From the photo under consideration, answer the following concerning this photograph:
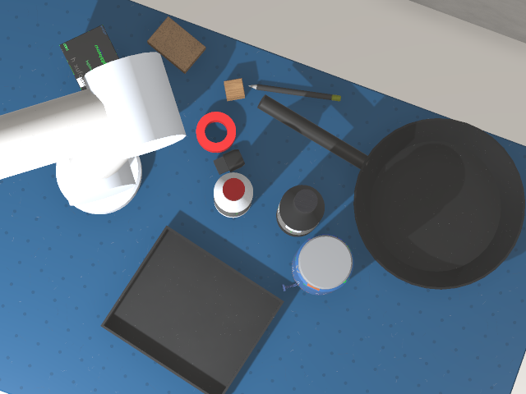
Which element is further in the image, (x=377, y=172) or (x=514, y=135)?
(x=514, y=135)

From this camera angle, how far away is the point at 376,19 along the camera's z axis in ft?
10.64

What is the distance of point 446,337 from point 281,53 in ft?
3.33

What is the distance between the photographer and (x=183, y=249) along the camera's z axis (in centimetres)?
235.9

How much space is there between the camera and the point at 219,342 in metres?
2.35

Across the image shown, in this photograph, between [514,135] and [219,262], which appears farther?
[514,135]

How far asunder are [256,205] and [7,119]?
569 millimetres

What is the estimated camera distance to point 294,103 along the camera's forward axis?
2.39 m

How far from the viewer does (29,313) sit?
2.35 m

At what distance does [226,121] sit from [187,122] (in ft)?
0.19

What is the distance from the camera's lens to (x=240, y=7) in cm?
323.6

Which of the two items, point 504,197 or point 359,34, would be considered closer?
point 504,197

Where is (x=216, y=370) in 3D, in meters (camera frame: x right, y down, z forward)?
(-0.065, 0.243, 2.344)

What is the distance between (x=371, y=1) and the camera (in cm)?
324.5

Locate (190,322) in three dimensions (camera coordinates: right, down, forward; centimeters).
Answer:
(-10.2, 17.6, 234.9)

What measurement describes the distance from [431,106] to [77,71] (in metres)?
1.17

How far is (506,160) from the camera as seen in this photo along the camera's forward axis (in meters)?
2.35
